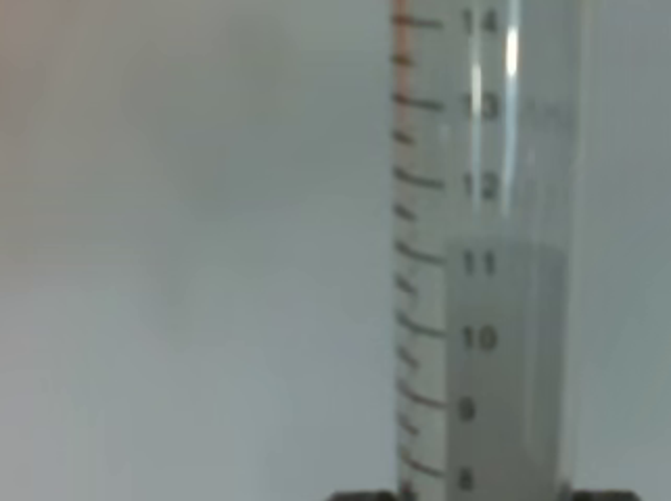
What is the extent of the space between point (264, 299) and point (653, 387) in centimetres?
10.0

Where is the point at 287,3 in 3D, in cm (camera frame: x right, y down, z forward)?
(-1.2, -6.2, 32.2)

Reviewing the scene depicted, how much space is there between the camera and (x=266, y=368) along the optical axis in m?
0.321

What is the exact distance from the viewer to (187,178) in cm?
32.3

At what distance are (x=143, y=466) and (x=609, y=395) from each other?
11.8 cm

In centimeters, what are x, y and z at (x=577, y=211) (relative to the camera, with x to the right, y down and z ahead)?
(6.1, -1.0, 31.6)

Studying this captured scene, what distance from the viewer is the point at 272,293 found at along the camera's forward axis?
0.321 meters

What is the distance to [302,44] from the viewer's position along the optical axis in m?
0.322

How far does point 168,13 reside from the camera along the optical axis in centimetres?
32.3

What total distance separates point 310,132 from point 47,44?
68mm

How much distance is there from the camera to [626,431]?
0.316m

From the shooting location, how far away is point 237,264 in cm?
32.2

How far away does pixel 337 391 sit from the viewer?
0.320m

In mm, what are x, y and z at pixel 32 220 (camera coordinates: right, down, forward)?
(-75, -7, 325)

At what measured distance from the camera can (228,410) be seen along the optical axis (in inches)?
12.66

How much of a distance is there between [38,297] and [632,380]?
15.0cm

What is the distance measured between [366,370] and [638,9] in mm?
114

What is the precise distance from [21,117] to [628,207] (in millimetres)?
153
